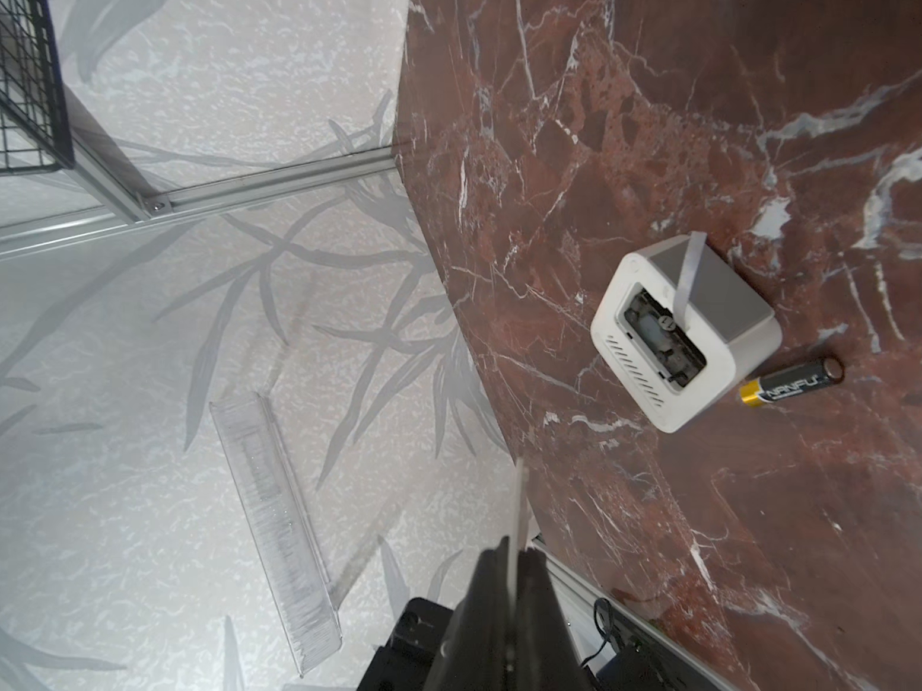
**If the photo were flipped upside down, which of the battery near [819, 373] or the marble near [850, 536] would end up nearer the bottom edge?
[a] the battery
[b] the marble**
[a]

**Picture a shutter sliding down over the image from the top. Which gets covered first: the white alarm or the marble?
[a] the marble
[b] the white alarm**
[b]

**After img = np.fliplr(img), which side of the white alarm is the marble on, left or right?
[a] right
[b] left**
[b]

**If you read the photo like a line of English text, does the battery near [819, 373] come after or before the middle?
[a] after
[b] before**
[a]

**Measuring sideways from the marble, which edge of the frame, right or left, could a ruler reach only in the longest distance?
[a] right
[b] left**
[b]

